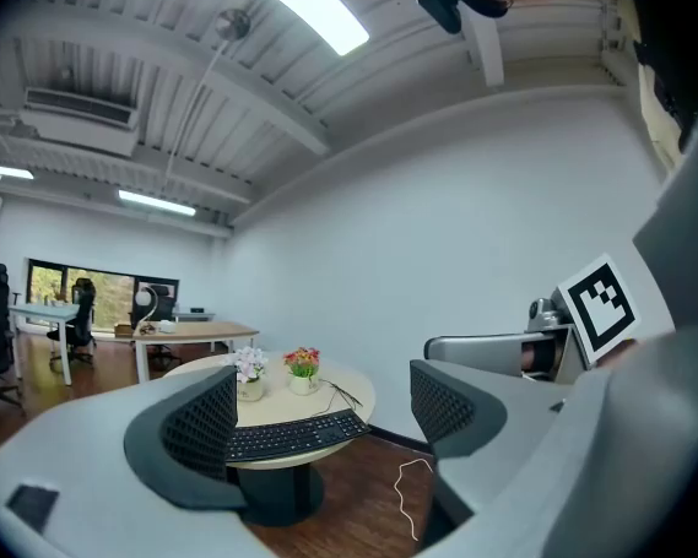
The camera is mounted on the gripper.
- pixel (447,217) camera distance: 127 cm
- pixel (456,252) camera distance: 122 cm
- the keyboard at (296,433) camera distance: 44 cm
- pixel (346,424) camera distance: 51 cm
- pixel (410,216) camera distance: 143 cm
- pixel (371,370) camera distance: 152 cm
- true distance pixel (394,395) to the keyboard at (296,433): 119 cm
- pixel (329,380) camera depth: 88 cm
